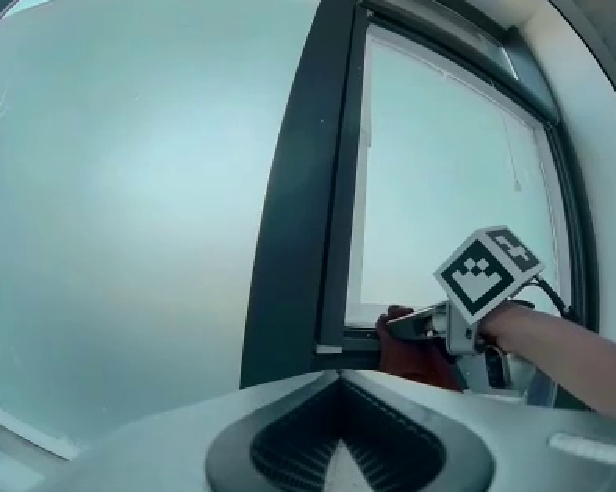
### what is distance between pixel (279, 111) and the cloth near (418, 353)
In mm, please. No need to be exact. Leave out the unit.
460

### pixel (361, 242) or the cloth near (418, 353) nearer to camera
cloth near (418, 353)

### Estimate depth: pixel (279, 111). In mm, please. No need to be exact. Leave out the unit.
416

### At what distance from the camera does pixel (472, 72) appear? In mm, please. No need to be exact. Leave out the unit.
514

